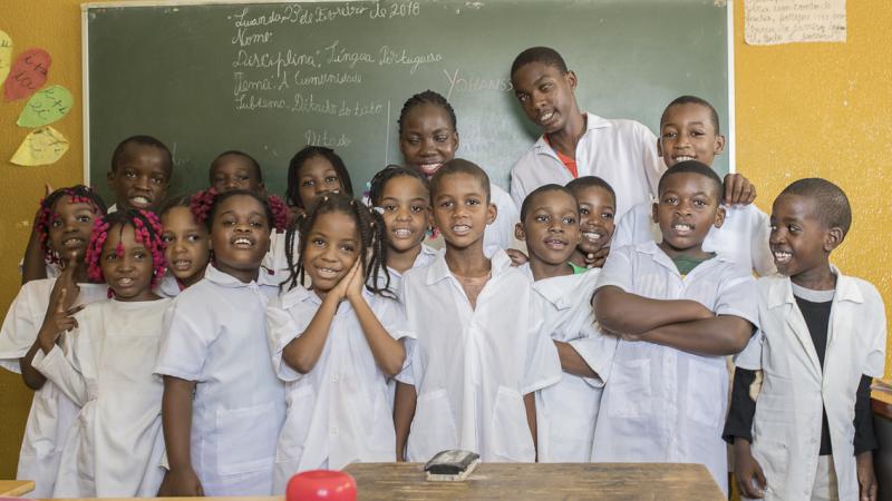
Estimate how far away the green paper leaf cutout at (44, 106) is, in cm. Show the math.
Opposite edges: (16, 122), (72, 96)
Actual span: about 27.7 cm
Apparent span = sqrt((72 - 16)^2 + (122 - 96)^2) = 62 px
Focal length: about 860 px
Depth = focal length * actual span / apparent span = 860 * 27.7 / 62 = 384.2 cm
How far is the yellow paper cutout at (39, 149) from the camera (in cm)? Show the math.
Opposite edges: (16, 149), (69, 149)
Actual span: about 23.5 cm
Apparent span = 69 - 16 = 53 px
Depth = focal length * actual span / apparent span = 860 * 23.5 / 53 = 381.3 cm
